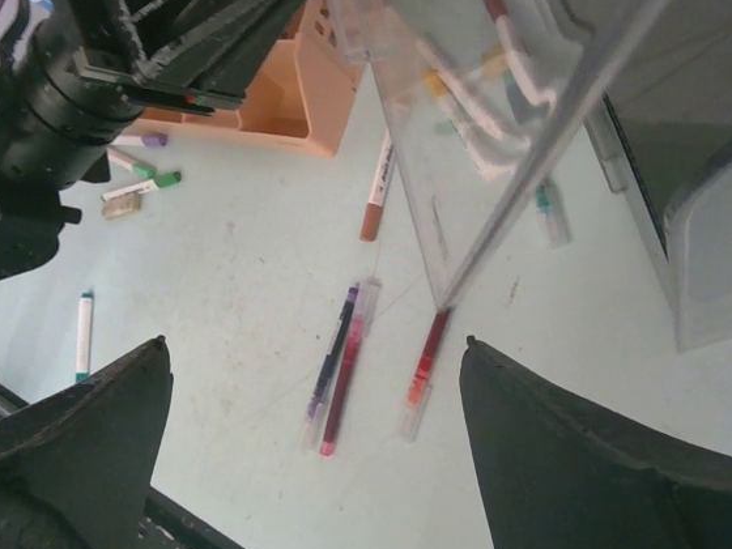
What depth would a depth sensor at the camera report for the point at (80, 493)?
Maybe 8.7cm.
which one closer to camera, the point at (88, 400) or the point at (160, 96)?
The point at (88, 400), I think.
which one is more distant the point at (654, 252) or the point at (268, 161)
the point at (268, 161)
